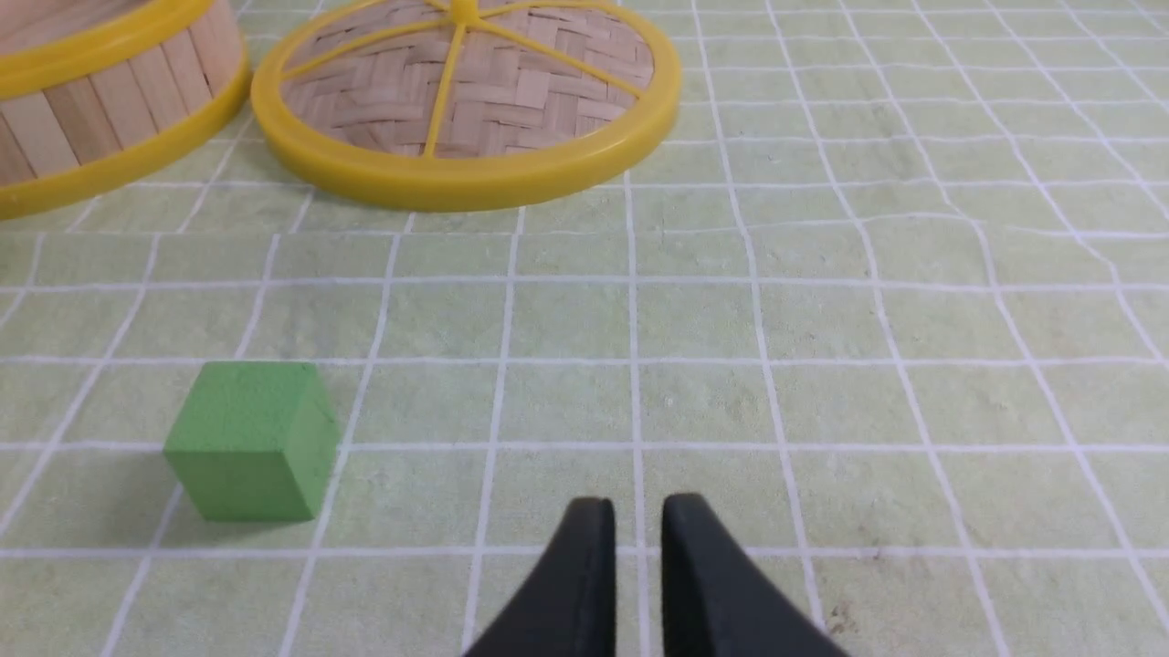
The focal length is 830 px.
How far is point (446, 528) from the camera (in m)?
0.248
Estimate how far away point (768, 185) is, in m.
0.380
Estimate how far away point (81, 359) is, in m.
0.298
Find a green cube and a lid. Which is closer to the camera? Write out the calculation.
Green cube: at (249, 441), depth ~ 22.8 cm
Lid: at (467, 90), depth ~ 38.7 cm
Compare the depths: 22.8 < 38.7
Closer: green cube
